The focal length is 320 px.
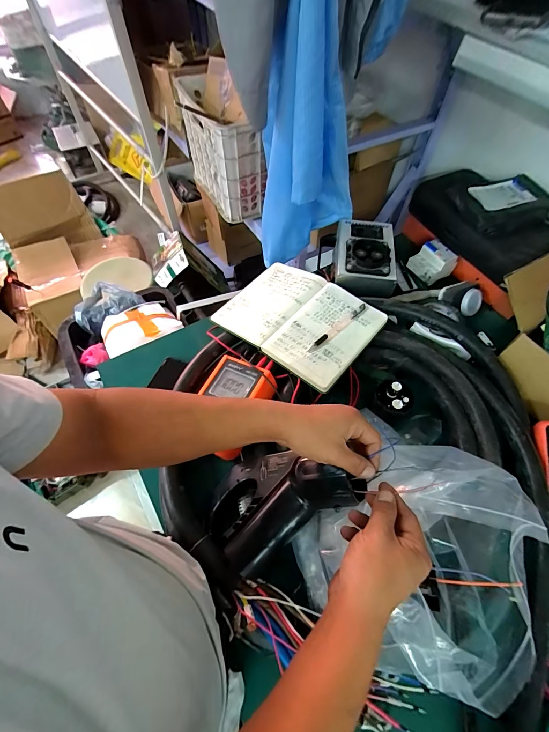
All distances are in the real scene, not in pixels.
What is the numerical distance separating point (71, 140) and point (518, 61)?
2.64 meters

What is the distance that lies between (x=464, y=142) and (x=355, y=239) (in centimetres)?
45.5

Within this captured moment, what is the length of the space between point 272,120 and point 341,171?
15.4cm

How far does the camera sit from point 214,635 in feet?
1.06

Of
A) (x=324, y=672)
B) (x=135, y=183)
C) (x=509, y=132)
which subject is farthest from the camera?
(x=135, y=183)

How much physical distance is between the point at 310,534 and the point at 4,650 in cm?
34.9

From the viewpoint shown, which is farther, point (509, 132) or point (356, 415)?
point (509, 132)

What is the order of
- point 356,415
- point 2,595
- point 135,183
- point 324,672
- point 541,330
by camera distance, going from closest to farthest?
point 2,595
point 324,672
point 356,415
point 541,330
point 135,183

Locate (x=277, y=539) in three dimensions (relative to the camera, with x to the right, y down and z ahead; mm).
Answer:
(5, 234, 420)

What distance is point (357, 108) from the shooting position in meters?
0.91

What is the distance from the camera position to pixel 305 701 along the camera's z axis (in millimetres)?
225

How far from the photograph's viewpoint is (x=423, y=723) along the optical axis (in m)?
0.37

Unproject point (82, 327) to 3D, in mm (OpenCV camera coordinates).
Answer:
(-653, -129, 1112)

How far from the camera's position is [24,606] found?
171 mm

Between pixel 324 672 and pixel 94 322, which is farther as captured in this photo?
pixel 94 322

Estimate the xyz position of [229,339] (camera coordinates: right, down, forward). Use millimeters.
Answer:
(-87, -50, 631)

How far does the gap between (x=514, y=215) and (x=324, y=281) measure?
387 mm

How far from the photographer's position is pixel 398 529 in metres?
0.32

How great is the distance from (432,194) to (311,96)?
377 millimetres

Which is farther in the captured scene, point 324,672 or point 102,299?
point 102,299

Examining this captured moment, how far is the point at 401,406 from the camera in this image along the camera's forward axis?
0.53 metres

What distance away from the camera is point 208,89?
0.97 m

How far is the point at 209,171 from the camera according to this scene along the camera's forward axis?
103.5 centimetres
